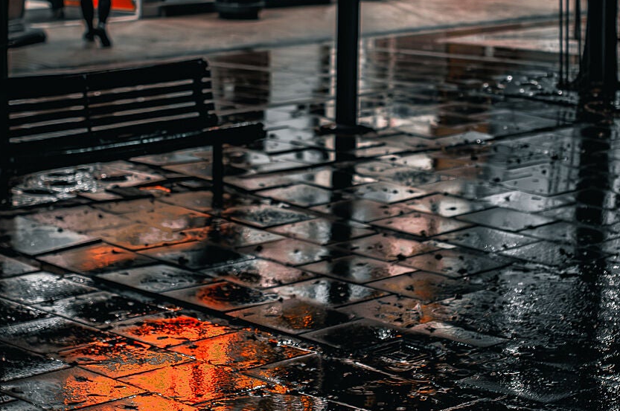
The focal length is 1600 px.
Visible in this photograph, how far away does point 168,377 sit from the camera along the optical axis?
20.3 feet

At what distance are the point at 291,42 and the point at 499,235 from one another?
8.22 meters

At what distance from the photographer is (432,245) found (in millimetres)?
8101

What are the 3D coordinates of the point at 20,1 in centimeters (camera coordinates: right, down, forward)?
(-285, -202, 1586)

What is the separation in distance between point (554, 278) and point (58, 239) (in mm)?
2528

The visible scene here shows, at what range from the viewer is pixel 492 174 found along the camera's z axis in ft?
32.2

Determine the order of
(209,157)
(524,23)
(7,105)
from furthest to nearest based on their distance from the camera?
1. (524,23)
2. (209,157)
3. (7,105)

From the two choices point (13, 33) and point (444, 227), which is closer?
point (444, 227)

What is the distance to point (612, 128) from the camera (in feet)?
37.3

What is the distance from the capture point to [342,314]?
695cm

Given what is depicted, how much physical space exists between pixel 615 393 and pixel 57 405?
6.72 ft

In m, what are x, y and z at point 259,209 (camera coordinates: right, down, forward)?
(-0.28, 0.02, 8.88)

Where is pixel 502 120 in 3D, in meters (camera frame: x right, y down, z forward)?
(1.41, -0.63, 11.73)

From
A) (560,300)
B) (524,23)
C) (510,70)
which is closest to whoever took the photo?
(560,300)

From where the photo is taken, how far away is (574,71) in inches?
563

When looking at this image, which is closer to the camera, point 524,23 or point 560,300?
point 560,300

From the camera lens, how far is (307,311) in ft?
23.0

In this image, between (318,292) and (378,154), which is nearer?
(318,292)

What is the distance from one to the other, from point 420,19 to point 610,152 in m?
8.25

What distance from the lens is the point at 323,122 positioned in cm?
1154

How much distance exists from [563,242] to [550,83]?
556 cm

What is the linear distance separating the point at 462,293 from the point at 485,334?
608 mm

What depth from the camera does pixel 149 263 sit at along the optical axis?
306 inches
